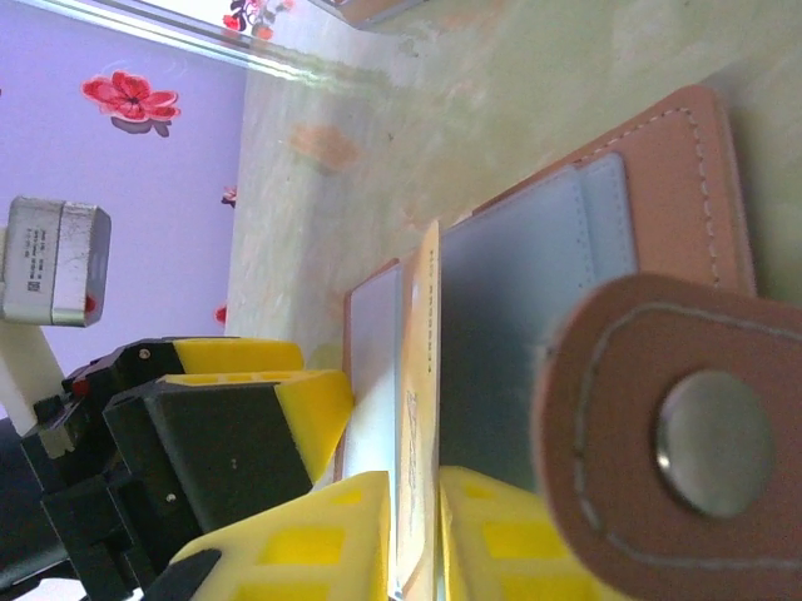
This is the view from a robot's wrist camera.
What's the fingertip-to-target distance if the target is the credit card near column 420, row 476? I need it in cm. About 0.5 centimeters straight-line.
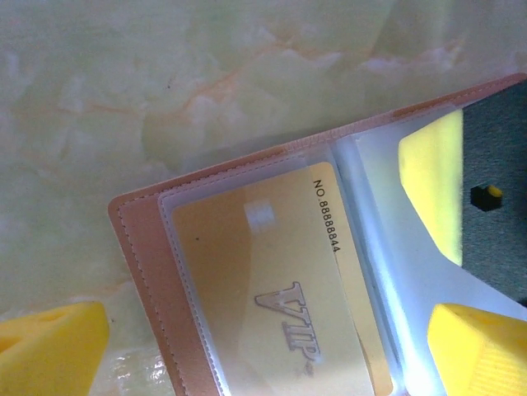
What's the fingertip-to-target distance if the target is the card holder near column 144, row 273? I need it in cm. About 4.2 centimeters straight-line.
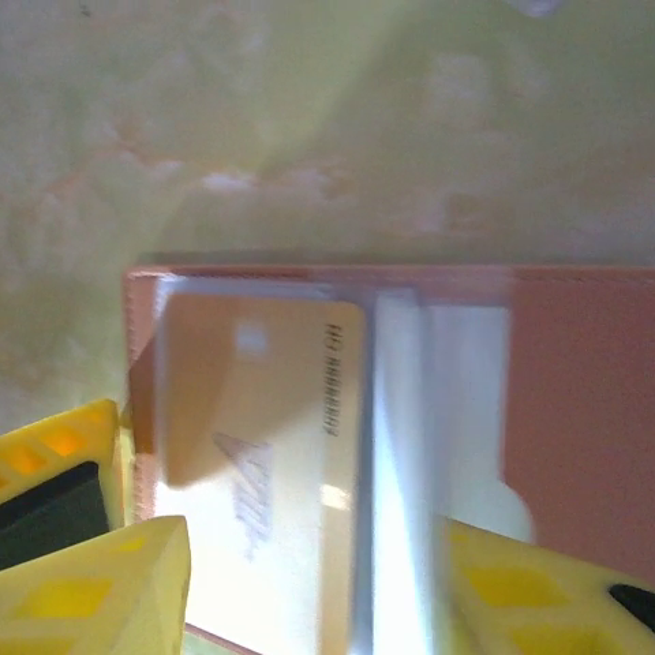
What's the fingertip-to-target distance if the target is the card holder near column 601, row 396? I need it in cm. About 6.6 centimeters straight-line.
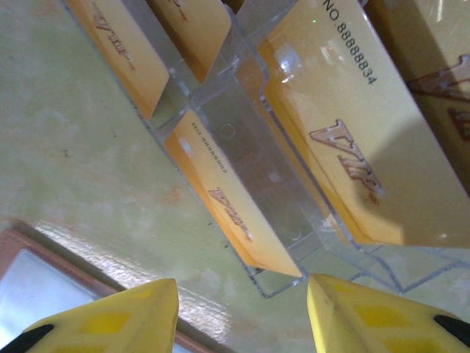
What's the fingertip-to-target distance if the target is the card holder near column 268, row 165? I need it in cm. About 8.7 centimeters straight-line.
